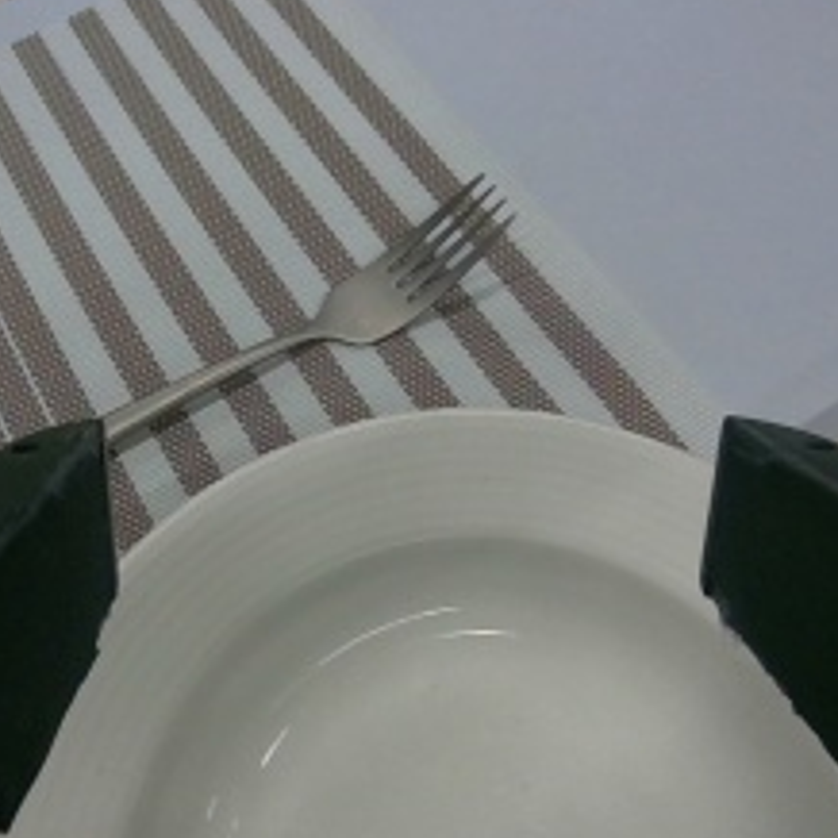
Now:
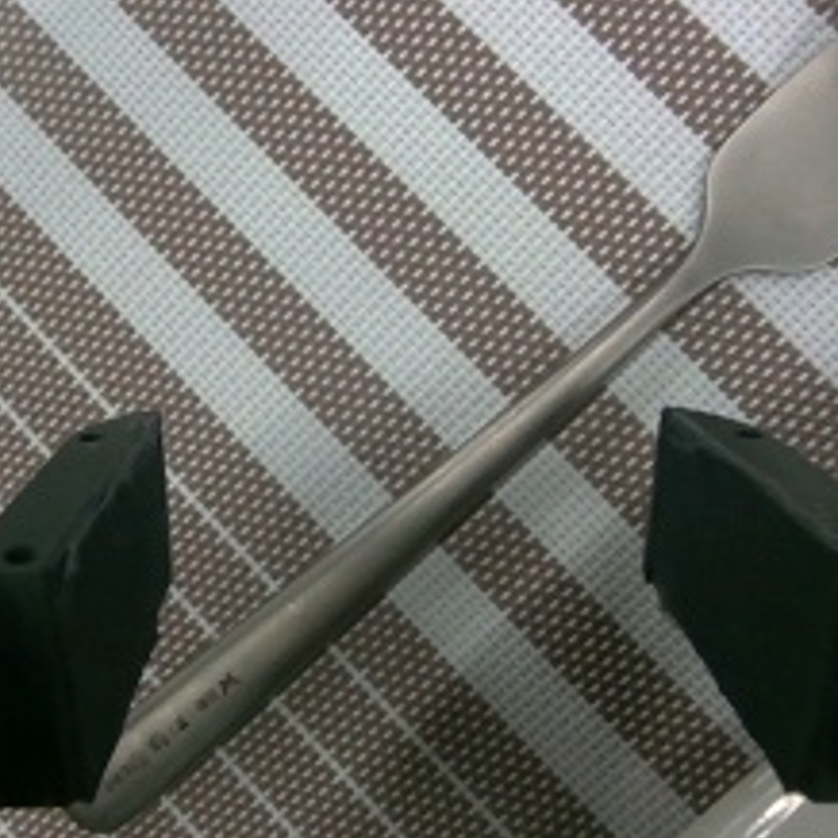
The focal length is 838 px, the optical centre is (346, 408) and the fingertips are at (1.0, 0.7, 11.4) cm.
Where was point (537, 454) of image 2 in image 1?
[216, 401]
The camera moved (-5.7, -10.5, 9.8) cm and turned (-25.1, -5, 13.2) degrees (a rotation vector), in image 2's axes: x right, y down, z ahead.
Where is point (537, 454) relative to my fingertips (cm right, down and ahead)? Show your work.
Same point in image 1: (216, 401)
Lens distortion: small
With the camera's turn undone = (216, 401) rotated by (25.1, 5, -13.2) degrees = (238, 38)
Parallax in y = 38 - 454 = -416 px
Pixels from centre = 38 - 408 = -370 px
Depth = (focal length × move down - pixels from centre × move ahead) / parallax = (838 × (-10.5) - (-370) × 9.8) / (-416) = (-8799 - (-3626)) / (-416) = -5173 / (-416) = 12.4 cm
Right of the camera = (x - centre x) × depth / focal length = (537 - 346) × 12.4 / 838 = 2.8 cm
Down from the camera = (y - centre y) × depth / focal length = (454 - 408) × 12.4 / 838 = 0.7 cm
From the fingertips = (right, down, depth) - fingertips = (2.8, 0.7, 12.4) - (1.0, 0.7, 11.4) = (1.8, 0.0, 1.0) cm
Between the fingers? maybe
